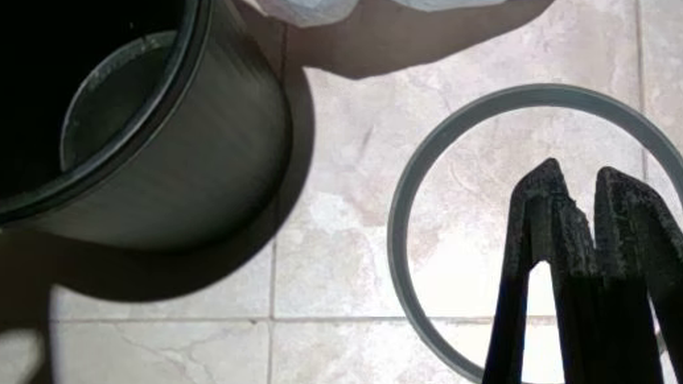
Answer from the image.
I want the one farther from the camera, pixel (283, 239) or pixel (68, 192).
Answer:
pixel (283, 239)
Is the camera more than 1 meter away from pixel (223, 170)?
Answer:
nope
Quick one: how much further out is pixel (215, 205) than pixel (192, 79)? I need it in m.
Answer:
0.159
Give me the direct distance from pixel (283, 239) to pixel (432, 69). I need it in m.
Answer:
0.190
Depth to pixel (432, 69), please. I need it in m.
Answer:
0.733
